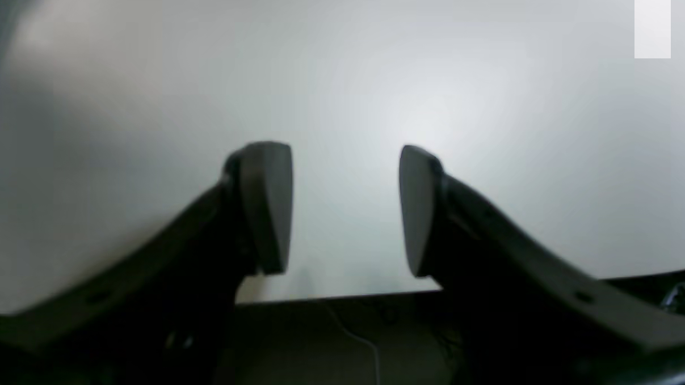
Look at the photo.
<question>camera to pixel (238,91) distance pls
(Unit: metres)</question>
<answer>0.177 m.</answer>
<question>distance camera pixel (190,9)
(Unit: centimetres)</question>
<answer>17.5 cm.</answer>
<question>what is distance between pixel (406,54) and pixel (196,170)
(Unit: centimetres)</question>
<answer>15.4 cm.</answer>
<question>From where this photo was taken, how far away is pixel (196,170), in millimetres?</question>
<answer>167 mm.</answer>
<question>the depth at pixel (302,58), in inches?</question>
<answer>7.5 in.</answer>
